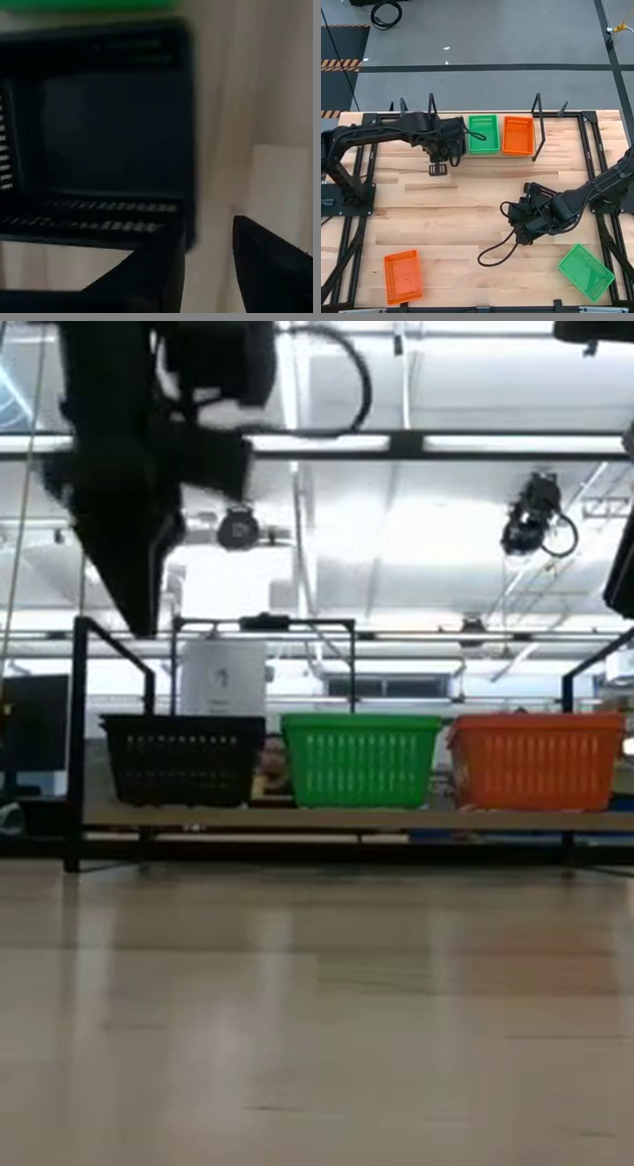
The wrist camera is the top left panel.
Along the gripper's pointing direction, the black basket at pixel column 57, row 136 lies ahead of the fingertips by 0.16 m.
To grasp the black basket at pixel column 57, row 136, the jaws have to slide left.
